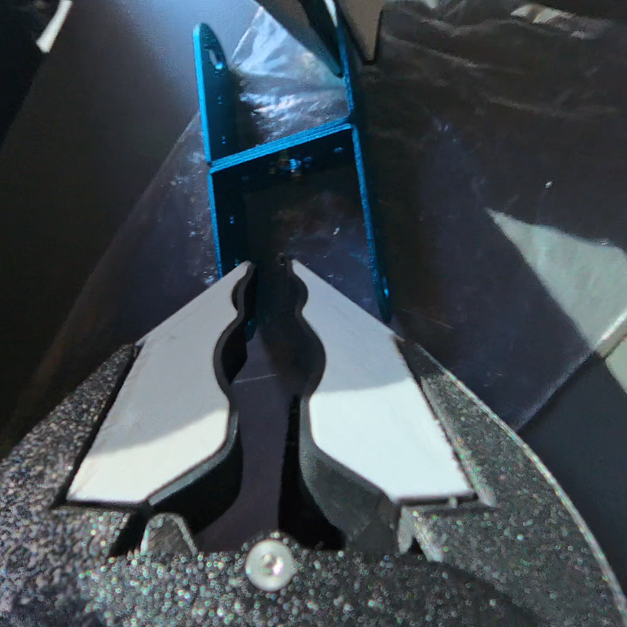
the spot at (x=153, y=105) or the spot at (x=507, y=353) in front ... The spot at (x=507, y=353).
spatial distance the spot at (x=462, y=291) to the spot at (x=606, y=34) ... 8.9 cm.
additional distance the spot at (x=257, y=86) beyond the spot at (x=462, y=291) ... 2.6 cm.
